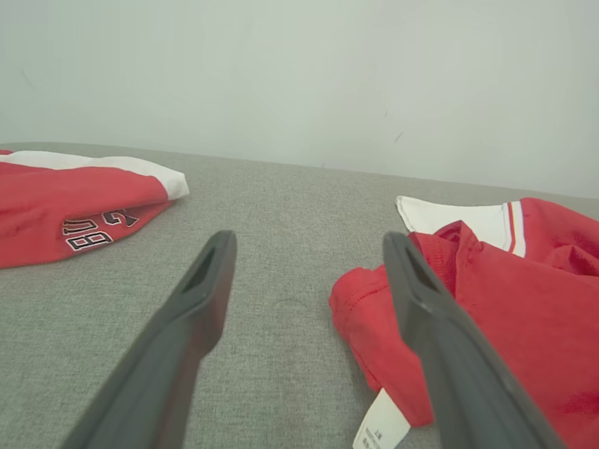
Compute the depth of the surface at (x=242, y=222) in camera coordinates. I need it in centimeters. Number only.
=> 31.4
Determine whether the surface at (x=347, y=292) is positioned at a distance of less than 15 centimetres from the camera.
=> no
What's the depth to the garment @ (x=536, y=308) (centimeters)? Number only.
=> 23.3
